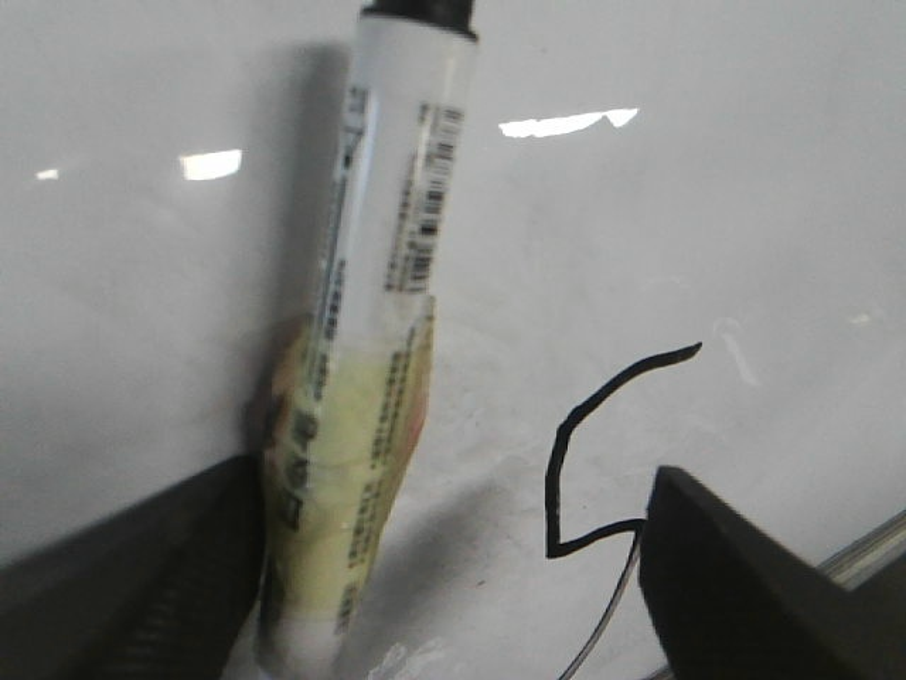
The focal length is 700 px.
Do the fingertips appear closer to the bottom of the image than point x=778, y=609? no
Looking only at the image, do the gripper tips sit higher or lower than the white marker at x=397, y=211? lower
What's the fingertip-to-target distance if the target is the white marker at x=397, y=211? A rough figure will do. around 6cm
